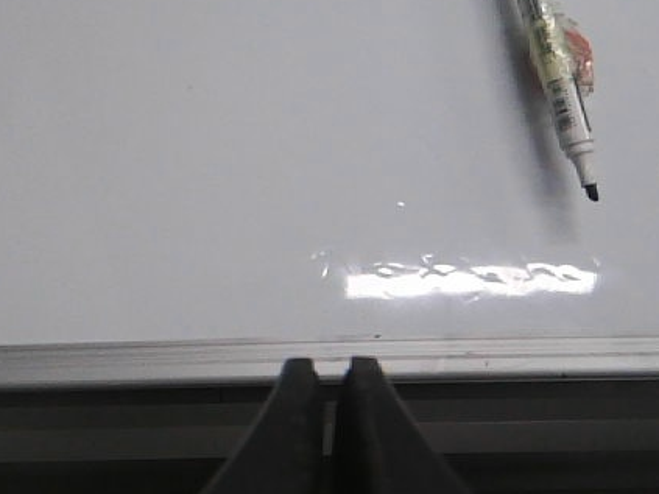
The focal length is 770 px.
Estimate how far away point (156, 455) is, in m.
0.37
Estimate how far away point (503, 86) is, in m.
0.37
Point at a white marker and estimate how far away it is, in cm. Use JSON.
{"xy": [547, 42], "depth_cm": 34.7}
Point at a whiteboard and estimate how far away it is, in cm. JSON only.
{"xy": [187, 97], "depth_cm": 36.1}
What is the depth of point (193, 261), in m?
0.35
